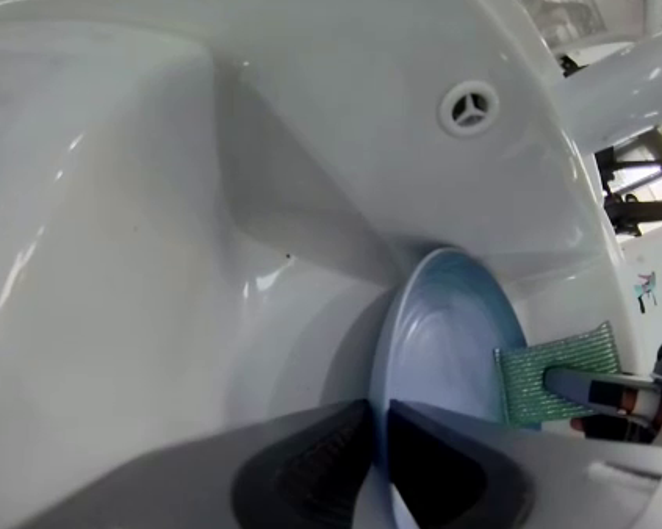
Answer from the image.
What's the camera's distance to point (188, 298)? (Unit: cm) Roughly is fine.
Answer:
9
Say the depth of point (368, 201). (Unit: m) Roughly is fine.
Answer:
0.12
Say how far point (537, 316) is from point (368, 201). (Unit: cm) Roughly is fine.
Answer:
27
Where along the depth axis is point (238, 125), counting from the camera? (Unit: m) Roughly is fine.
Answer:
0.08
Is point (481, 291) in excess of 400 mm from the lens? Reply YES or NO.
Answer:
NO.
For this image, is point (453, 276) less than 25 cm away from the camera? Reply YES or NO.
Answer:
YES.
